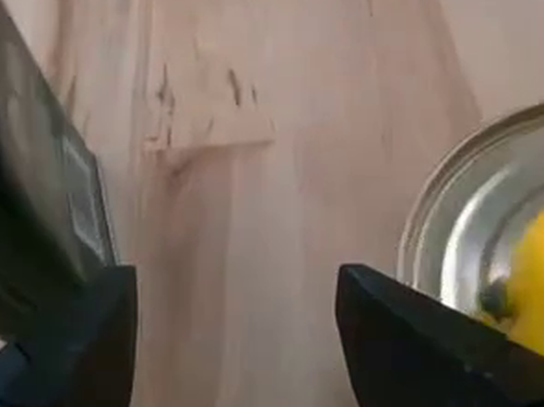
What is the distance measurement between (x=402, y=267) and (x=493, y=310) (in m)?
0.016

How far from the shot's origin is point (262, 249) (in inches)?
6.40

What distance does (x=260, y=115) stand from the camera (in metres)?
0.184

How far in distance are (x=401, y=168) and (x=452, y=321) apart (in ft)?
0.297

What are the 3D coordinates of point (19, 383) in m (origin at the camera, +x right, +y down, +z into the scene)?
(-0.027, 0.019, 0.061)

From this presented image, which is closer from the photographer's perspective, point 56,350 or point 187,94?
point 56,350

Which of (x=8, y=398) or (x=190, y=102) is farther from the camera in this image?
(x=190, y=102)

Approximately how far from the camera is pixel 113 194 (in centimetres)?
17.3

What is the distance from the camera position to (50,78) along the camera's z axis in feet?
0.643

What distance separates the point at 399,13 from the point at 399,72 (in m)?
0.024

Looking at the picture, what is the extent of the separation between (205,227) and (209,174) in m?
0.017

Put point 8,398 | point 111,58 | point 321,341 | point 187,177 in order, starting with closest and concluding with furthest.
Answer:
point 8,398
point 321,341
point 187,177
point 111,58

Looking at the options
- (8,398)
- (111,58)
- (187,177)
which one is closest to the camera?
(8,398)

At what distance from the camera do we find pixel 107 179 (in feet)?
0.575

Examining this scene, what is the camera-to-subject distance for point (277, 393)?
145 millimetres

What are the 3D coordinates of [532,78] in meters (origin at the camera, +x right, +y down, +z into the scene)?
(0.074, -0.036, 0.185)

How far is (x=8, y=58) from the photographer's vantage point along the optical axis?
0.107 meters

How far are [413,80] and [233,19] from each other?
6.3 cm

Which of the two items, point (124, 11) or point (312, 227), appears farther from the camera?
point (124, 11)

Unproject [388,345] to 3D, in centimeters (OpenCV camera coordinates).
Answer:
(1.6, 2.0, 8.9)

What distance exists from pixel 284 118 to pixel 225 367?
2.98 inches

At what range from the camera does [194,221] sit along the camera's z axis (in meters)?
0.167

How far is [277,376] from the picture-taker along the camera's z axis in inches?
5.77
